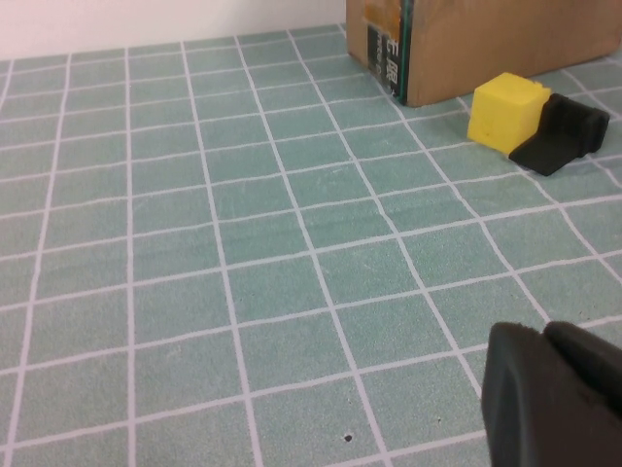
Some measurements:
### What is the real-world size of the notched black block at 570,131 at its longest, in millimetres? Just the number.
50

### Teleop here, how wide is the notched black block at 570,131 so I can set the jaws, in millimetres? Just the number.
36

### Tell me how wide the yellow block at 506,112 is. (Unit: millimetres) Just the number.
45

